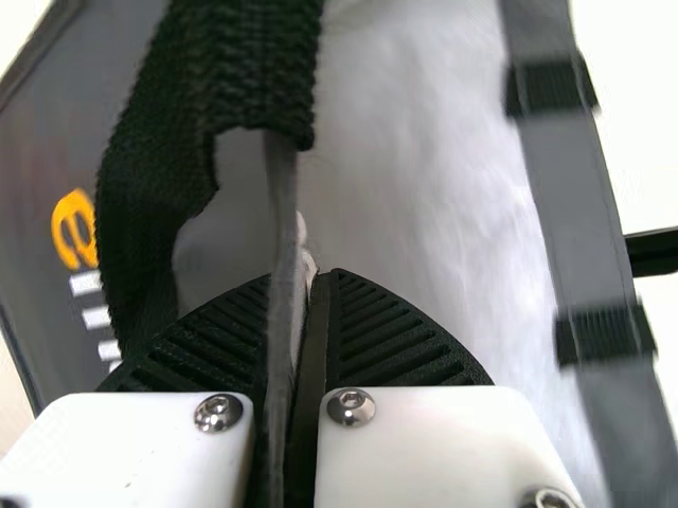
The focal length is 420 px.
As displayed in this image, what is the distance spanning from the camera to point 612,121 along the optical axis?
1.253 ft

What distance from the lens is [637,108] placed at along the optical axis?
1.201 feet

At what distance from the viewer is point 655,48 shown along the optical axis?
0.347 meters

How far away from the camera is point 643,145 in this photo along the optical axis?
37.0 centimetres

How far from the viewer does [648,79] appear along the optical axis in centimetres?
35.5
